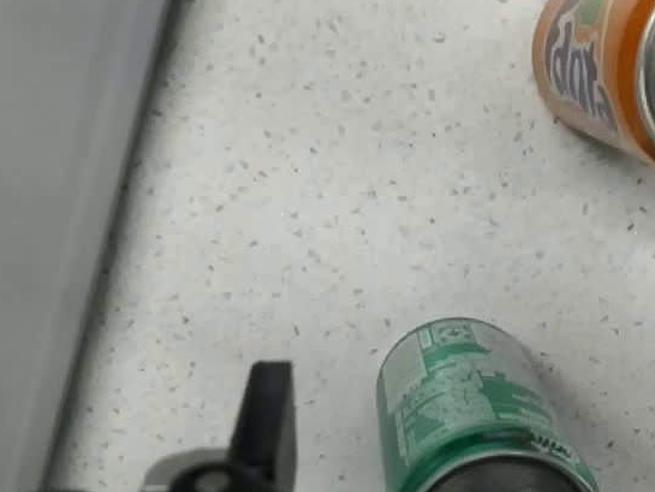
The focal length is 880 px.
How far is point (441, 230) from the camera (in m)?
0.306
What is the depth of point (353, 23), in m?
0.284
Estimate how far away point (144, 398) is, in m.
0.320
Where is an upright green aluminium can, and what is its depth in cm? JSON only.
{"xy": [478, 412], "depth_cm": 23.4}
